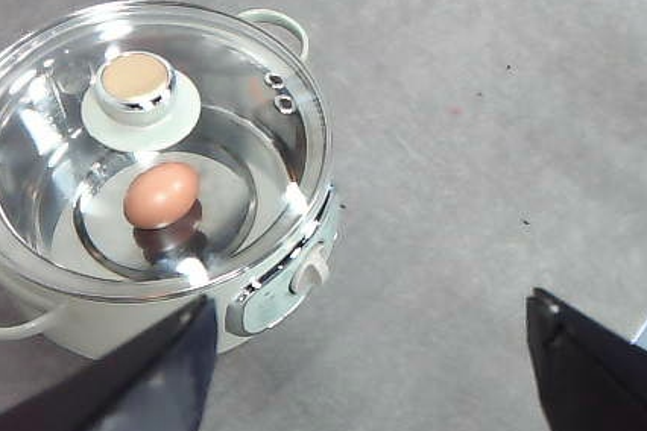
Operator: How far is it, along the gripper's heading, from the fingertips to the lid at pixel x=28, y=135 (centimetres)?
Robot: Approximately 35 centimetres.
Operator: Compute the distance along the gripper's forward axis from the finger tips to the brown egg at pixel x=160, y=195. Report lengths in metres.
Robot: Something like 0.34 metres.
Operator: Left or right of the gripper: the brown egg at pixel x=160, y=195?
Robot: Left, I think.
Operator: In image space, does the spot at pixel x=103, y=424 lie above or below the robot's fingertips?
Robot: In the frame, the spot at pixel x=103, y=424 is below the robot's fingertips.
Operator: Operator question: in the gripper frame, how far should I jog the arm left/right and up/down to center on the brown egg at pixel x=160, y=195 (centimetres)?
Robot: The gripper should go 15 centimetres to the left and 11 centimetres down.
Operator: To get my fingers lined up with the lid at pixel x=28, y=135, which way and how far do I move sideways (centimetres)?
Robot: My estimate is 24 centimetres to the left.
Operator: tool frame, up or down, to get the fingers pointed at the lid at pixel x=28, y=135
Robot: In gripper coordinates, the vertical direction toward the lid at pixel x=28, y=135 is down.
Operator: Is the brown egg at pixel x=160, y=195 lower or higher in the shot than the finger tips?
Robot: The brown egg at pixel x=160, y=195 is higher in the shot.
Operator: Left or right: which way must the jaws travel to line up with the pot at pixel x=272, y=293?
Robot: Left!
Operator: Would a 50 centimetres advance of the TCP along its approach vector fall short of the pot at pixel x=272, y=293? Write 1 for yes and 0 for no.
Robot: 0
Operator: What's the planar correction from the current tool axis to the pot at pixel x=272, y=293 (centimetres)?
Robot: The sideways and vertical offset from the gripper's axis to the pot at pixel x=272, y=293 is 6 centimetres to the left and 16 centimetres down.
